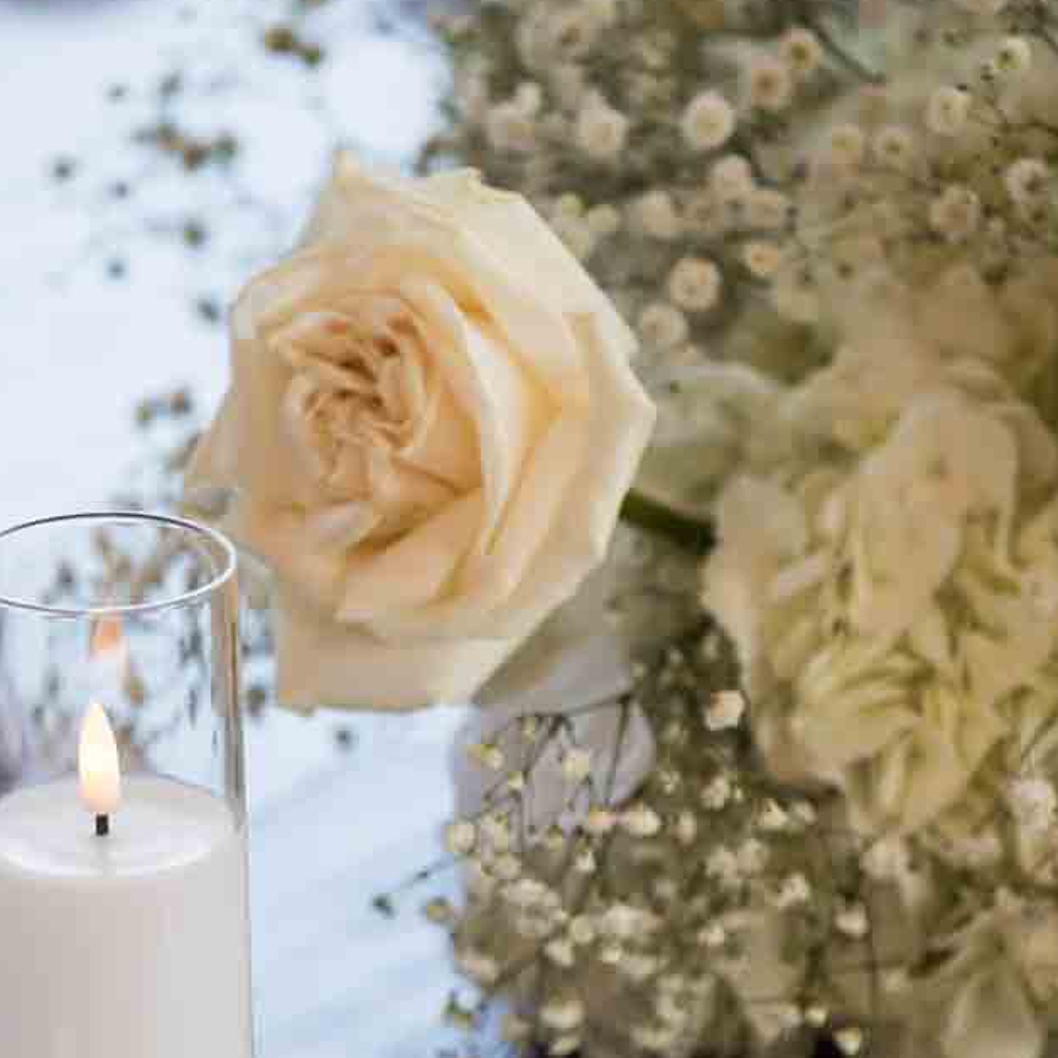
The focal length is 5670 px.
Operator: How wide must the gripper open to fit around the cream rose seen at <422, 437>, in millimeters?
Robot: 101
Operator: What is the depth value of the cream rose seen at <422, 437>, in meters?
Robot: 1.065
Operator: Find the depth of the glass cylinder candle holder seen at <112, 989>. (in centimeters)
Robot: 105.1
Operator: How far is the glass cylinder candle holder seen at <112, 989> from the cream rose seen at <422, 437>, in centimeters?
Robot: 11.9
